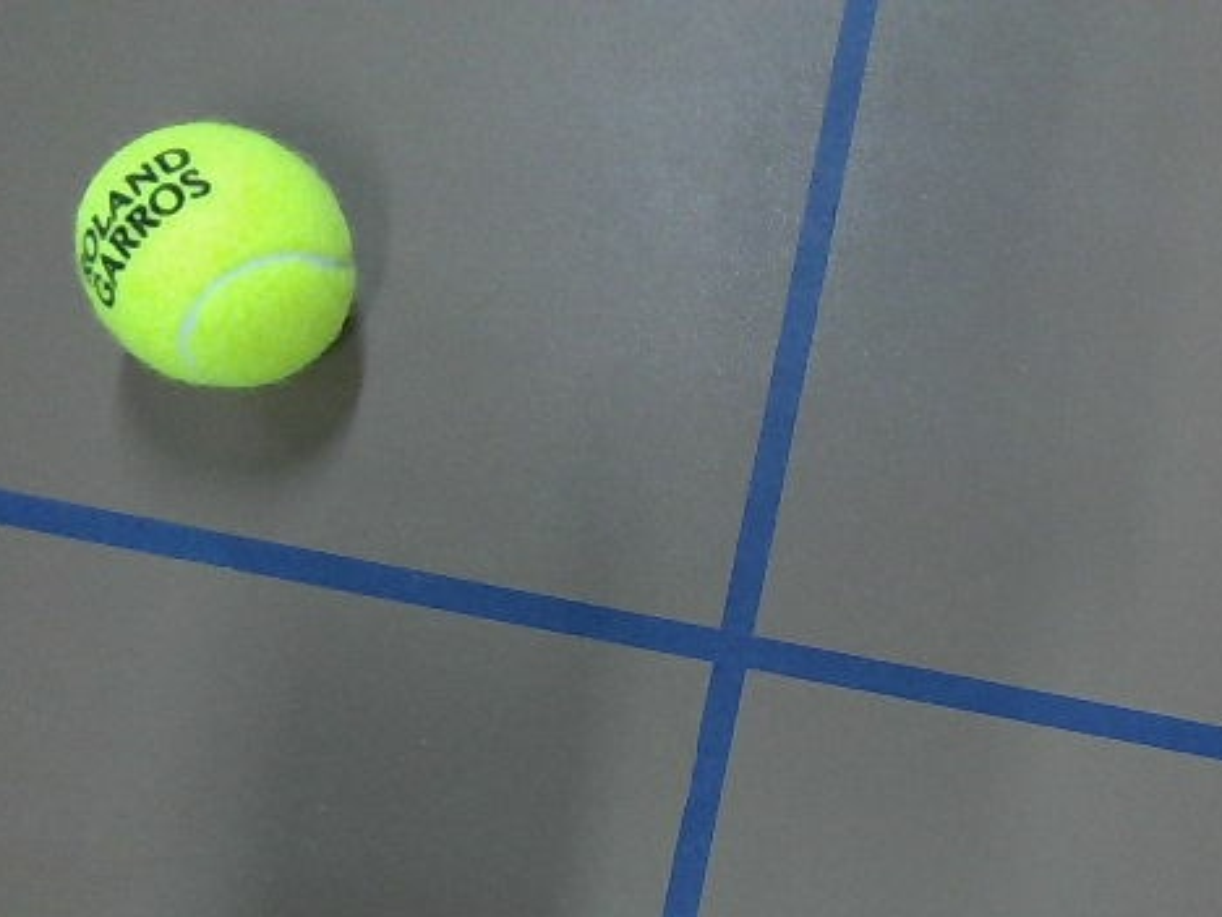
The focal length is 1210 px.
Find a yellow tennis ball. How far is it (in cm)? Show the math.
Position in the image: (215, 236)
Edges: (215, 121), (215, 385)
Size in pixels = 385 - 121 = 264 px
Physical size ~ 6.6 cm
Depth = focal length * physical size / size in pixels = 1210 * 6.6 / 264 = 30.2 cm
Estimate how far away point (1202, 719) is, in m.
0.364
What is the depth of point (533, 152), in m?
0.369
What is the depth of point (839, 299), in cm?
37.0
